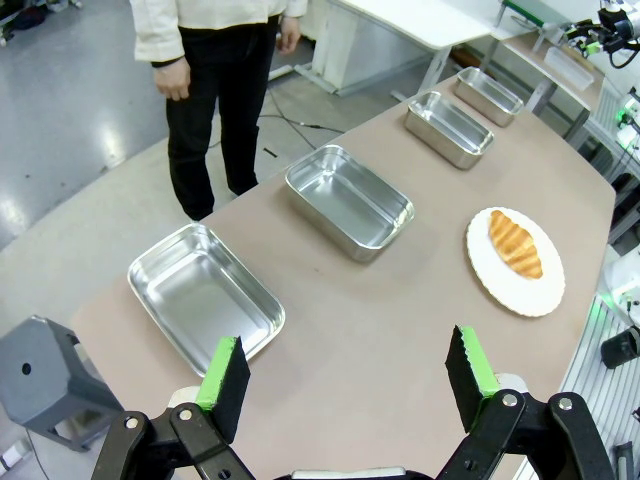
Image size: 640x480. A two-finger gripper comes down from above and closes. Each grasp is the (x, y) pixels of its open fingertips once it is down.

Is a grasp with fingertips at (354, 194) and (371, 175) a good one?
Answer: Yes

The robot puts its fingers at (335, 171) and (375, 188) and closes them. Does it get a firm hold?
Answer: No

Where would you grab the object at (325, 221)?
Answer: [[276, 168], [313, 188]]

